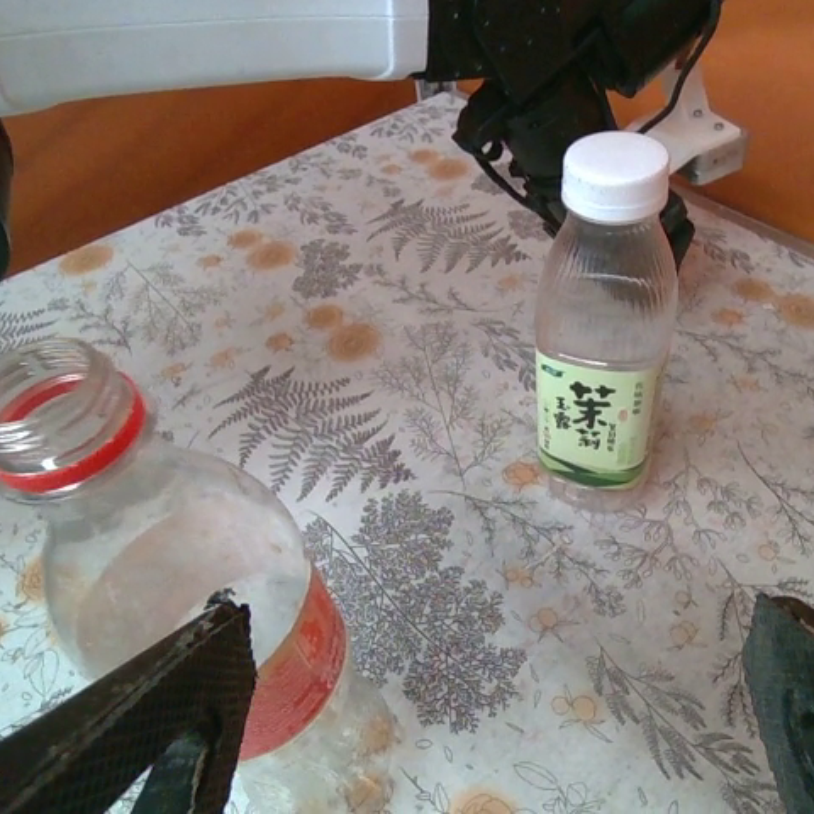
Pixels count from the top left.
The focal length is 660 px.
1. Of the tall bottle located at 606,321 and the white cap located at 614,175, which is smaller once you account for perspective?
white cap
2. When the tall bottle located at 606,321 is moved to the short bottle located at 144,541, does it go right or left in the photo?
left
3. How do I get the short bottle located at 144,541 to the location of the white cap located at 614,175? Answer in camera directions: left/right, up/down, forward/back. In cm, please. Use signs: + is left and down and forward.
(-12.0, -11.3, 9.6)
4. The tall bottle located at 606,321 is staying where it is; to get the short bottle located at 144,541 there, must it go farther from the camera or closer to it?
farther
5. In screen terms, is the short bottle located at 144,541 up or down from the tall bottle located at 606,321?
down
